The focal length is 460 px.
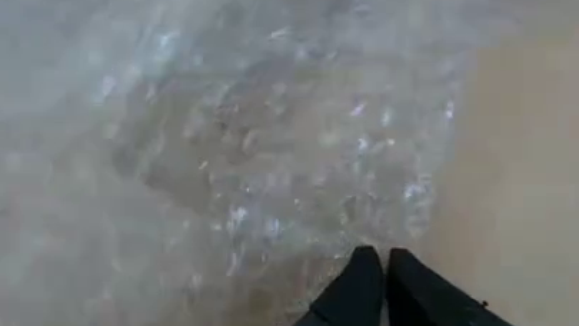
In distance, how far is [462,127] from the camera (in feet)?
0.396

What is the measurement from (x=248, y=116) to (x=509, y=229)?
73 millimetres

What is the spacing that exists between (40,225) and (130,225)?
0.78 inches

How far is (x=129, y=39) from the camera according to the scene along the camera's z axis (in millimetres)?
125

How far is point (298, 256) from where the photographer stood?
11.2 cm

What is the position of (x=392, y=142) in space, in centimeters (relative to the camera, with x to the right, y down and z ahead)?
(2.7, -0.5, 11.9)

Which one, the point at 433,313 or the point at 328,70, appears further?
the point at 328,70

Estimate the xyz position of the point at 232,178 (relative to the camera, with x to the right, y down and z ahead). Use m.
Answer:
(-0.014, 0.004, 0.116)

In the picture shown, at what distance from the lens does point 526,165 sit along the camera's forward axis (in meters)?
0.118

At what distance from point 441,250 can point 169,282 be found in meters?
0.066

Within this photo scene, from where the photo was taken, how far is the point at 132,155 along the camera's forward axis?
11.7 cm

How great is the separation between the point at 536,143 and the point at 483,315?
7.1 cm

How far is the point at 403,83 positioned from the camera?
0.124 m

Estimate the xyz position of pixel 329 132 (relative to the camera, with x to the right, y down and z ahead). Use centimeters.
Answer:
(1.1, -0.8, 12.0)

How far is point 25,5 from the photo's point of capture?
12.7cm

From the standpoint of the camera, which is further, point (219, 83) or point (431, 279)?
point (219, 83)

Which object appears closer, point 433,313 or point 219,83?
point 433,313

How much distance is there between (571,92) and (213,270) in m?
0.108

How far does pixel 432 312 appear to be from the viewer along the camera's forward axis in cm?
6.9

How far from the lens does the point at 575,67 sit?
0.413 feet

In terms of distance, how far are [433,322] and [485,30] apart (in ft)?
0.307
